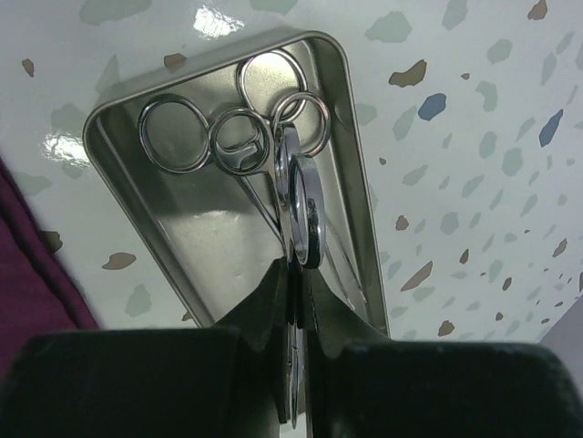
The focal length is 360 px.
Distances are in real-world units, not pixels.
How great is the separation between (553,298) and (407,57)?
0.916ft

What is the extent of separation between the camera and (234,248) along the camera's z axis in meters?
0.17

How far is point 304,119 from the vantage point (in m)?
0.15

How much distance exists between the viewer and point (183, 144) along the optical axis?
0.14 metres

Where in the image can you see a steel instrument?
[305, 210]

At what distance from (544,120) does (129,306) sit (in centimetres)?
24.5

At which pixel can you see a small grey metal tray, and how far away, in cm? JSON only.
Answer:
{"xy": [200, 228], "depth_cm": 16.3}

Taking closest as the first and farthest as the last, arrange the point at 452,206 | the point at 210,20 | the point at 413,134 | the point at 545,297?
the point at 210,20 → the point at 413,134 → the point at 452,206 → the point at 545,297

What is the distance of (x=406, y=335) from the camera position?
266 mm

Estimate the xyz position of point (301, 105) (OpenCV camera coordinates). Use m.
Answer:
(0.001, -0.050, 0.148)

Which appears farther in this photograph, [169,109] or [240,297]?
[240,297]

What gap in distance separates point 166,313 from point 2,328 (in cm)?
6.7

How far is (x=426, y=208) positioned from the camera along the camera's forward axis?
0.21m

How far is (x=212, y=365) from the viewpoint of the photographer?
0.104 ft

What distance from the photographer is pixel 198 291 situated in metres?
0.18

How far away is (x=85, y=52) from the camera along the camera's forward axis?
116 mm

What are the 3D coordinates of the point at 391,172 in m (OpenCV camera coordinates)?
(0.047, -0.027, 0.184)

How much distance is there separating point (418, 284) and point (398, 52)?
147mm

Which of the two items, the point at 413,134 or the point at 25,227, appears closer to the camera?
the point at 25,227
